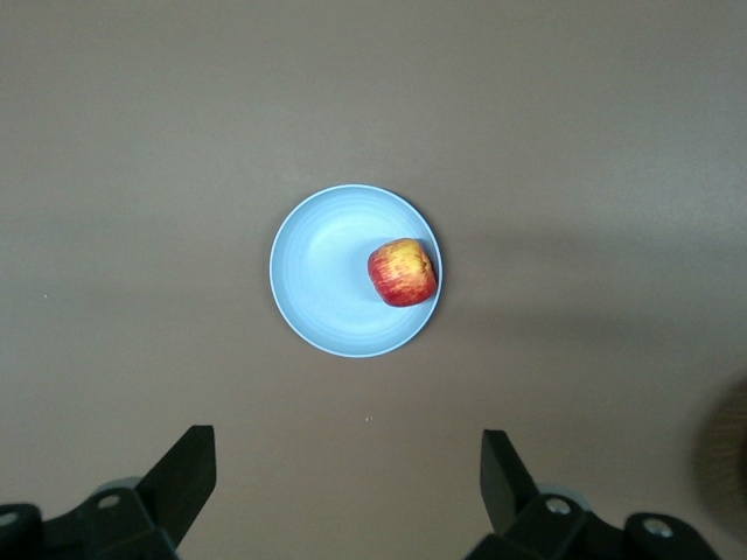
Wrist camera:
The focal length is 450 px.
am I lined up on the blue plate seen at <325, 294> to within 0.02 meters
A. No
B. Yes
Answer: A. No
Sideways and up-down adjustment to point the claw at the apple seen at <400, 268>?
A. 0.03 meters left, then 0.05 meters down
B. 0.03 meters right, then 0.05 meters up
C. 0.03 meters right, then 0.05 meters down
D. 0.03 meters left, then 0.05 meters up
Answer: B. 0.03 meters right, then 0.05 meters up
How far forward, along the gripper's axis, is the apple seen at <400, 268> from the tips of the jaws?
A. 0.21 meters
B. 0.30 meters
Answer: B. 0.30 meters
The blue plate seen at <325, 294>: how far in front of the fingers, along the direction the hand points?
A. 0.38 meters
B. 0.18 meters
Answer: A. 0.38 meters
